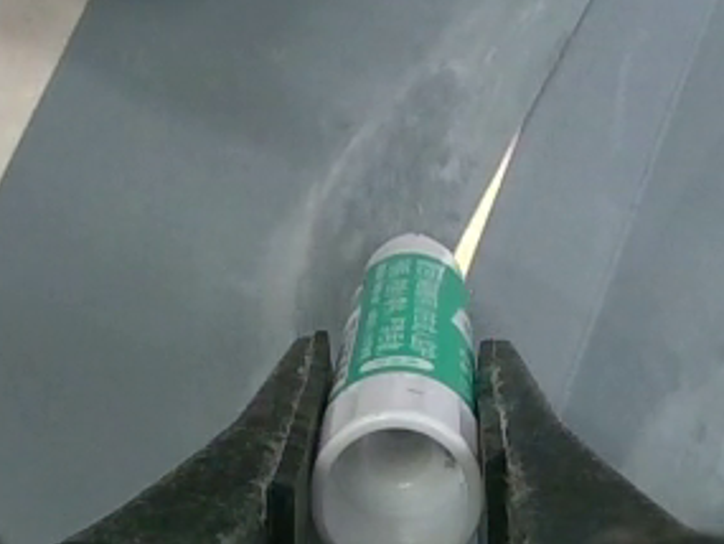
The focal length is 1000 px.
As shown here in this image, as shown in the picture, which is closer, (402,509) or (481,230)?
(402,509)

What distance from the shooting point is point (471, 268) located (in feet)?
0.603

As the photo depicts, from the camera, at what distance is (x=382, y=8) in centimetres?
19.1

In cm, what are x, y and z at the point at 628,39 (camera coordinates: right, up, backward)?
(5.1, 4.5, -18.7)

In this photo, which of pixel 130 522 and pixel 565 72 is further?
pixel 565 72

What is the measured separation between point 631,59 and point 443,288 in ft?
0.222

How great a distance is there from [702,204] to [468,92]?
4.9 cm

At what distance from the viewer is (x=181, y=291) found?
18.8 cm

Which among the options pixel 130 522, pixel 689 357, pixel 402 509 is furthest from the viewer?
pixel 689 357

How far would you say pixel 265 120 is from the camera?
19.0 centimetres

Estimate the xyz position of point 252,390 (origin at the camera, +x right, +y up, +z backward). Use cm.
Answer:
(-1.9, -2.1, -18.5)

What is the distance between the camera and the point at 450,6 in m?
0.190

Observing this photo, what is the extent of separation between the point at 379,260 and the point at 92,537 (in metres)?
0.089

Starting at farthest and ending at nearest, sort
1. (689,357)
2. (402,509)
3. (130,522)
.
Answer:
(689,357)
(402,509)
(130,522)

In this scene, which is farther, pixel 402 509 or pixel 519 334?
pixel 519 334

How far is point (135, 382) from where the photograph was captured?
18.6cm

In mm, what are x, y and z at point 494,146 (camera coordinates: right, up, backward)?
(25, 24, -186)

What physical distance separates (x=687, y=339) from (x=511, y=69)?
0.198ft

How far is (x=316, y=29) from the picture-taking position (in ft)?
0.627

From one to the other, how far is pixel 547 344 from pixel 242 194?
0.207 ft

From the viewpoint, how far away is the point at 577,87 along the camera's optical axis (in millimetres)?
186

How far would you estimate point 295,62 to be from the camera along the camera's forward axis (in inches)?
7.51
